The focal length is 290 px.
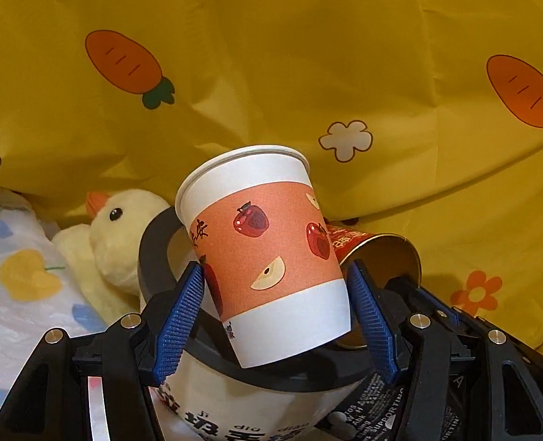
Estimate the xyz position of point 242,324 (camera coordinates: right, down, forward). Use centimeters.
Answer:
(-1.1, 3.9, 10.0)

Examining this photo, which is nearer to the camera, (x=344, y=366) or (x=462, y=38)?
(x=344, y=366)

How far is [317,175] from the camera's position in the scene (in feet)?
1.16

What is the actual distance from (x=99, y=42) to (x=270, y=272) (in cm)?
40.0

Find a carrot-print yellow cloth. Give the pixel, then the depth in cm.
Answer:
[280,41], 29.1 cm

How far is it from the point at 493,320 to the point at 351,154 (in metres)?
0.36

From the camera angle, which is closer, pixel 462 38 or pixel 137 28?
pixel 462 38

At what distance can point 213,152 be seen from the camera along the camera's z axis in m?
0.37

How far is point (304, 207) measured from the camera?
0.366ft

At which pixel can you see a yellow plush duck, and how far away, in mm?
(117, 231), 291 mm

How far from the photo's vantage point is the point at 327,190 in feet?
1.19

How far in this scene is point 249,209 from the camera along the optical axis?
10.4 centimetres

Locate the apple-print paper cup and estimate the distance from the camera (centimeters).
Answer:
(265, 258), 9.9 centimeters

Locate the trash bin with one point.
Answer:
[260,370]

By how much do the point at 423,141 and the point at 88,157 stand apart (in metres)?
0.48

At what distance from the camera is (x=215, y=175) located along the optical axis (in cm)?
10.8

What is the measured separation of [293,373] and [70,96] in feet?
1.36

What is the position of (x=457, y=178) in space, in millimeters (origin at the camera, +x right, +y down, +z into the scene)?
(236, -48, 300)

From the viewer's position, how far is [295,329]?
9.5cm

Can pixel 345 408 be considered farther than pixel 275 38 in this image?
Yes

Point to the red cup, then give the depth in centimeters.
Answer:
(377,254), 16.7 centimeters

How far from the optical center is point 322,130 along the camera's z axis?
344 mm
